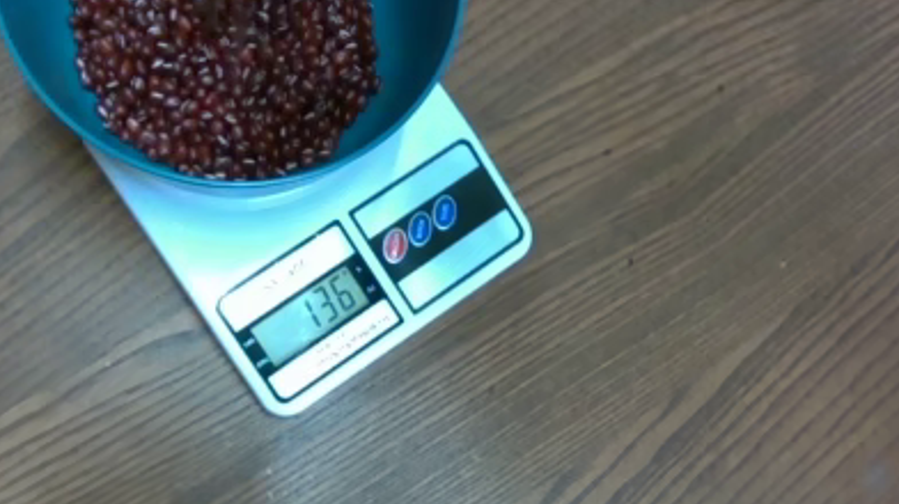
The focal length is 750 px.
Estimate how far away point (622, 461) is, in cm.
36.4
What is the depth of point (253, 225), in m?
0.329
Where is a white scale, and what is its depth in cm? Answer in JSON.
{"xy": [322, 269], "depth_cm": 33.4}
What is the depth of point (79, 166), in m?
0.345
